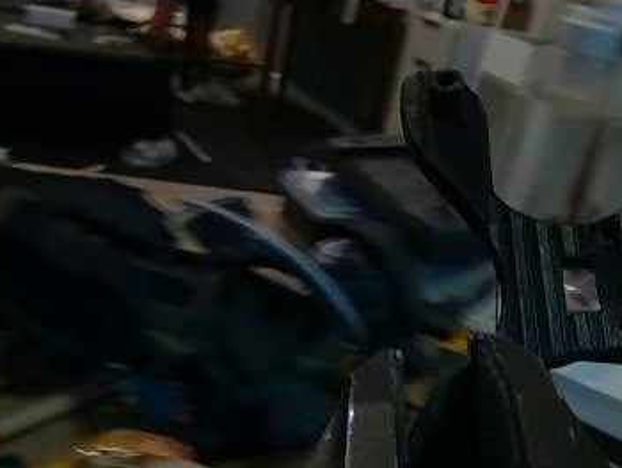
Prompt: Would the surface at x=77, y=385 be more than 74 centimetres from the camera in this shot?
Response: no

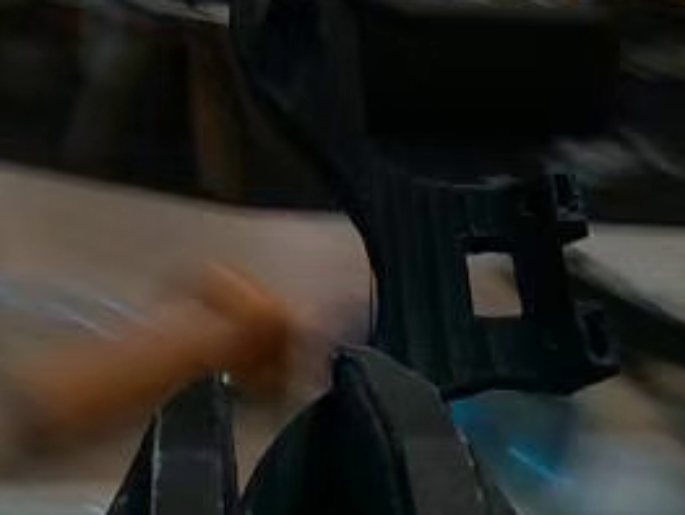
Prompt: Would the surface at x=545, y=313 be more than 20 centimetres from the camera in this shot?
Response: no

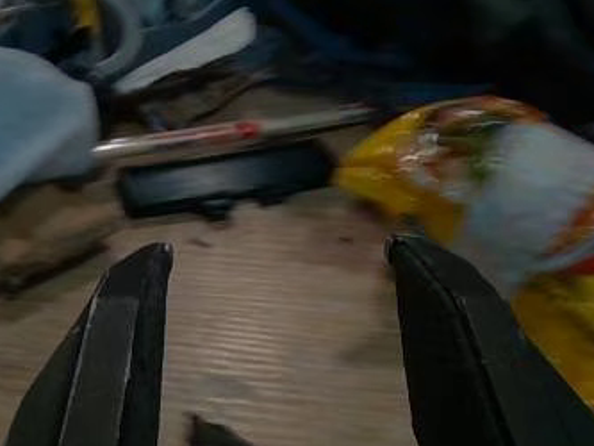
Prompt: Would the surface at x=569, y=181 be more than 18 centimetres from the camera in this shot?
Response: yes

